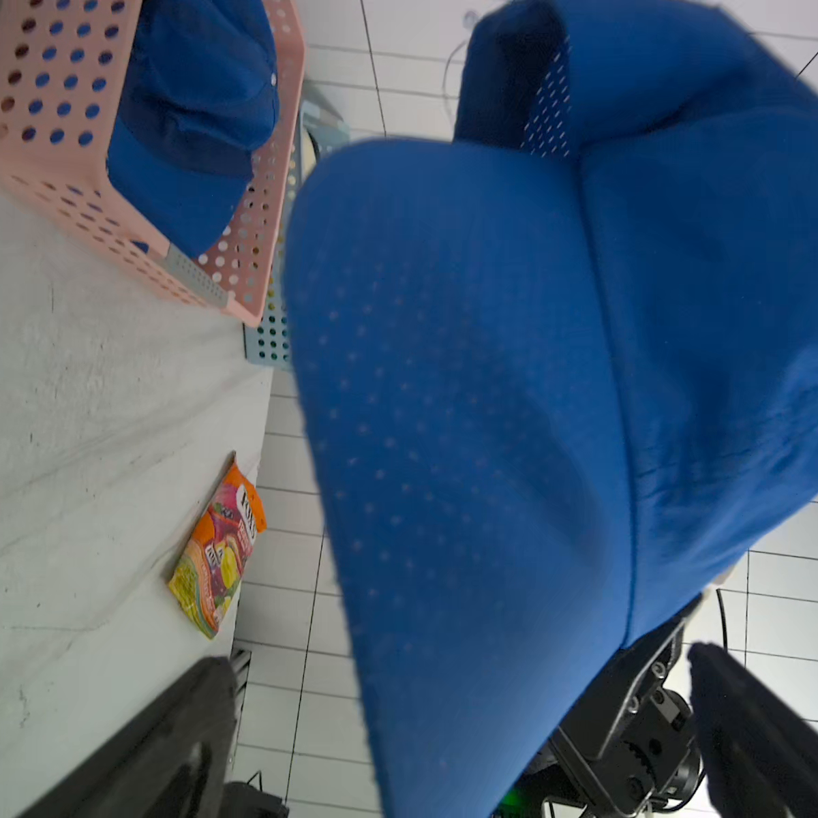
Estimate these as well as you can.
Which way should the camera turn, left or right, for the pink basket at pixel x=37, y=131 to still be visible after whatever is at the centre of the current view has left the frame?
Left.
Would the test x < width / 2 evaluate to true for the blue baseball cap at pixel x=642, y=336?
No.
